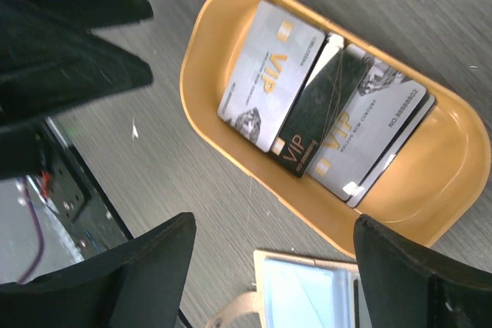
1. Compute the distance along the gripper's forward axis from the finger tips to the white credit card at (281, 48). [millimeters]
That'd be 114 mm.
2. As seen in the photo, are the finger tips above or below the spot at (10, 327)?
In the photo, the finger tips are above the spot at (10, 327).
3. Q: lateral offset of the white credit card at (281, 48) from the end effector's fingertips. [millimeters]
About 5 mm right, I think.
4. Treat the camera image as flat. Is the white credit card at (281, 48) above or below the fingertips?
The white credit card at (281, 48) appears above the fingertips in the camera image.
